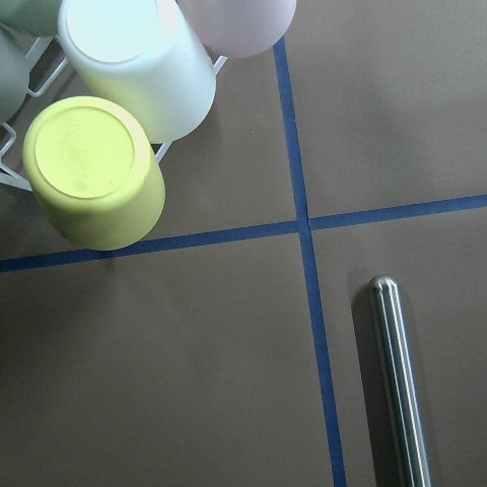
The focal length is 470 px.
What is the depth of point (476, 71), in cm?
37.6
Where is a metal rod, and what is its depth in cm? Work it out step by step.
Pixel: (384, 288)
Opposite edges: (389, 384), (413, 380)
Apparent span = sqrt((413 - 389)^2 + (384 - 380)^2) = 24 px
Actual span: about 1.8 cm
Distance = focal length * actual span / apparent span = 470 * 1.8 / 24 = 35.2 cm
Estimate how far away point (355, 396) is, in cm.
36.7
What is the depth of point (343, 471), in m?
0.366
